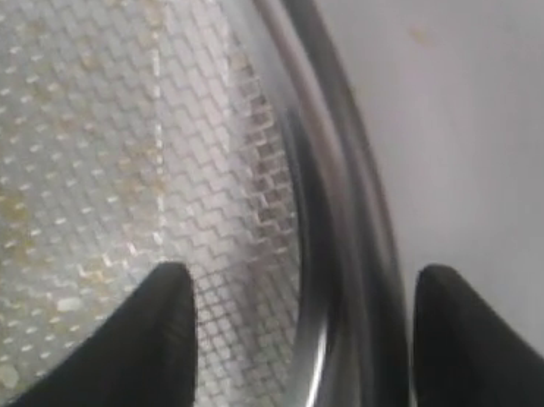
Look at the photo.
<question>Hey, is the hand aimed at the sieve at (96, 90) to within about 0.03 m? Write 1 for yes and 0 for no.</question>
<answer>0</answer>
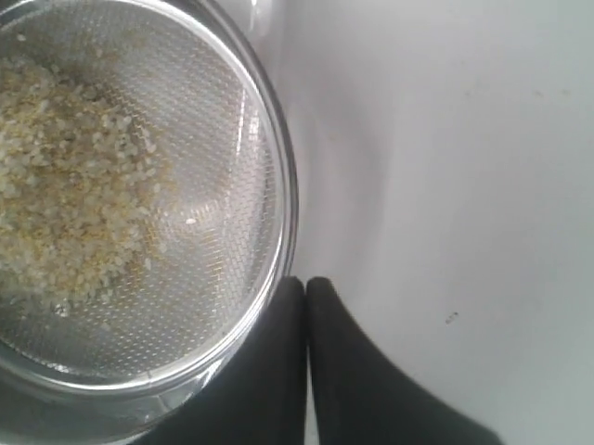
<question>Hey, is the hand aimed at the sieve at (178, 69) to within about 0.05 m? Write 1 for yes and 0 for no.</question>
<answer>0</answer>
